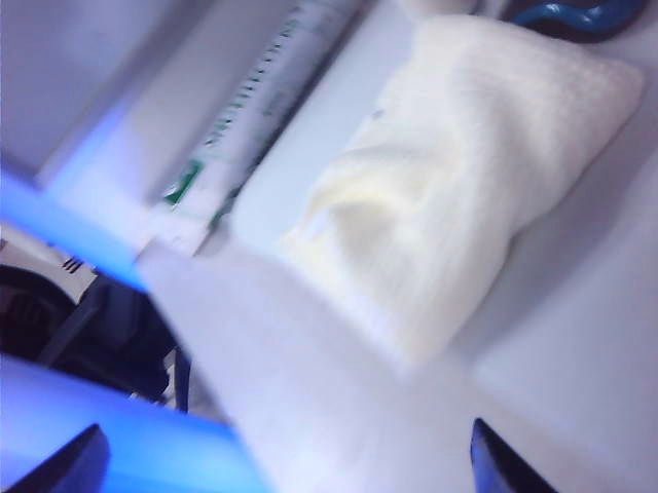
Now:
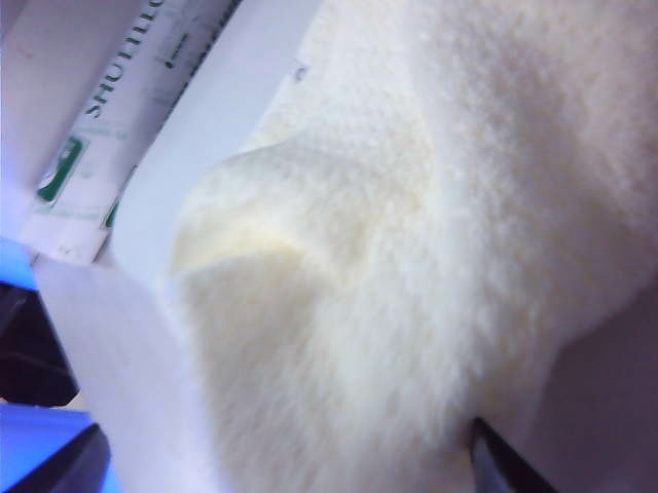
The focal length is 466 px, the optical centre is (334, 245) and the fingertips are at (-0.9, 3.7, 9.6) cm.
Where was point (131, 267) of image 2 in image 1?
[249, 238]
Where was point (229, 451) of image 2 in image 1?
[356, 279]
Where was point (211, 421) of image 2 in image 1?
[345, 267]
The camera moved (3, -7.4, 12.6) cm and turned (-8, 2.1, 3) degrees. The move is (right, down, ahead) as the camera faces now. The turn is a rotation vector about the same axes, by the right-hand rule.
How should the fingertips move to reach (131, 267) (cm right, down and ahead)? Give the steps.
In image 1: (249, 238)
Lens distortion: small
Without the rotation = (249, 238) rotated by (8, -2.1, -3) degrees = (228, 177)
Disparity in x = 228 − 131 = 97 px
Pixels from centre = 228 − 334 = -106 px
Depth = (focal length × move right − pixels from centre × move ahead) / disparity = (466 × 3 − (-106) × 12.6) / 97 = (1398 − (-1335.6)) / 97 = 2733.6 / 97 = 28.2 cm
Right of the camera = (x − centre x) × depth / focal length = (131 − 334) × 28.2 / 466 = -12.3 cm
Down from the camera = (y − centre y) × depth / focal length = (267 − 245) × 28.2 / 466 = 1.3 cm
From the fingertips = (right, down, depth) − fingertips = (-12.3, 1.3, 28.2) − (-0.9, 3.7, 9.6) = (-11.4, -2.4, 18.6) cm
Between the fingers? no
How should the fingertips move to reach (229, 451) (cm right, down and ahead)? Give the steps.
In image 1: (356, 279)
Lens distortion: small
Without the rotation = (356, 279) rotated by (8, -2.1, -3) degrees = (339, 213)
Disparity in y = 213 − 451 = -238 px
Pixels from centre = 213 − 245 = -32 px
Depth = (focal length × move down − pixels from centre × move ahead) / disparity = (466 × (-7.4) − (-32) × 12.6) / (-238) = (-3448.4 − (-403.2)) / (-238) = -3045.2 / (-238) = 12.8 cm
Right of the camera = (x − centre x) × depth / focal length = (229 − 334) × 12.8 / 466 = -2.9 cm
Down from the camera = (y − centre y) × depth / focal length = (451 − 245) × 12.8 / 466 = 5.7 cm
From the fingertips = (right, down, depth) − fingertips = (-2.9, 5.7, 12.8) − (-0.9, 3.7, 9.6) = (-2.0, 2.0, 3.2) cm
Between the fingers? no
